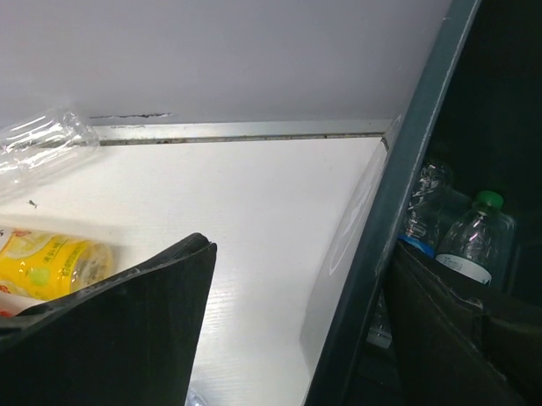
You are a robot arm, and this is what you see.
Sliding the yellow bottle @ [38, 265] straight sideways out of the frame, which way is the shorter trip, right or left?
(A) left
(B) right
-> A
Which way would a fan aimed from the yellow bottle @ [38, 265] at the green cap @ [487, 197] push the air, right or left as seen by the camera?
(A) right
(B) left
-> A
In a per-half count of items, which half's total, left or right, does the green cap @ [487, 197] add to?
(A) right
(B) left
-> A
